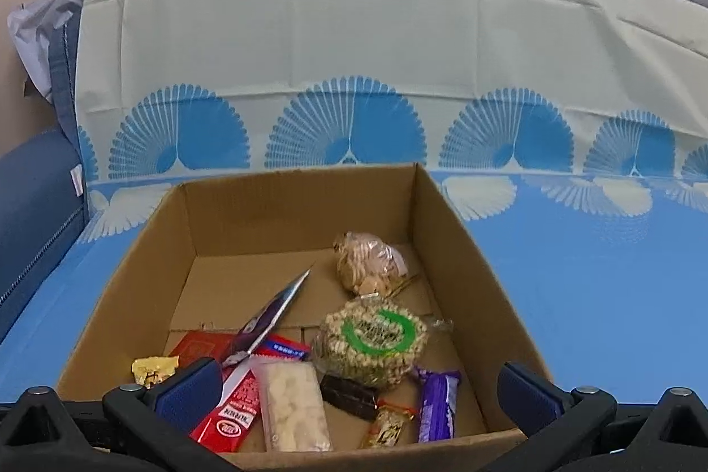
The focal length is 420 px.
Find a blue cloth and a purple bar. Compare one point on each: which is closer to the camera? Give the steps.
Blue cloth: pixel (647, 303), depth: about 43.2 cm
Purple bar: pixel (438, 405), depth: about 28.0 cm
Depths: 28.0 < 43.2
Closer to the camera: purple bar
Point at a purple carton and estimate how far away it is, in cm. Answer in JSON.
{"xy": [274, 317], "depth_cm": 36.3}
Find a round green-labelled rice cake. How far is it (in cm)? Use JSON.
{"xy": [373, 340], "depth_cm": 31.3}
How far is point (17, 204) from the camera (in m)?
0.463
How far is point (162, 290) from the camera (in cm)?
38.5
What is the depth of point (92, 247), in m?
0.577
